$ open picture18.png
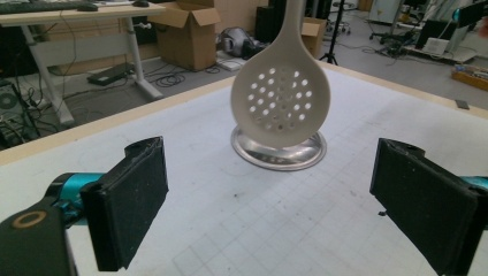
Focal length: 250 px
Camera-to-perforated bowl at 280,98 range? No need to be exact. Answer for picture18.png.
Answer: 27 centimeters.
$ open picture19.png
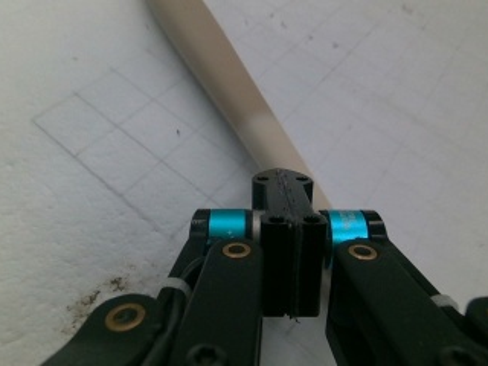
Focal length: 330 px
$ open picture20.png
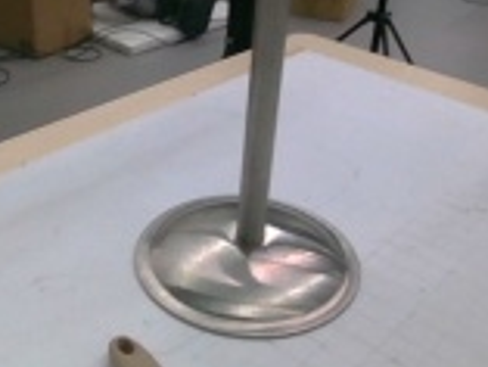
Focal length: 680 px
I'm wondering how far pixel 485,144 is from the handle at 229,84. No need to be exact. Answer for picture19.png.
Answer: 13 centimeters.
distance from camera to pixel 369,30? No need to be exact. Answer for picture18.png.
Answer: 405 centimeters.
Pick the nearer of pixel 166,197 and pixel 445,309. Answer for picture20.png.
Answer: Pixel 445,309.
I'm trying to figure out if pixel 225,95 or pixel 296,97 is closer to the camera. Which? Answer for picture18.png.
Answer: Pixel 296,97.
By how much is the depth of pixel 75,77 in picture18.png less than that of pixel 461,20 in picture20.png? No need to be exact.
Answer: 98 centimeters.
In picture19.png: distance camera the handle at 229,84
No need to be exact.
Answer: 14 centimeters.
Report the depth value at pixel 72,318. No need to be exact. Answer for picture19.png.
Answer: 10 centimeters.
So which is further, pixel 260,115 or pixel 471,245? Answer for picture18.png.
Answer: Pixel 260,115.
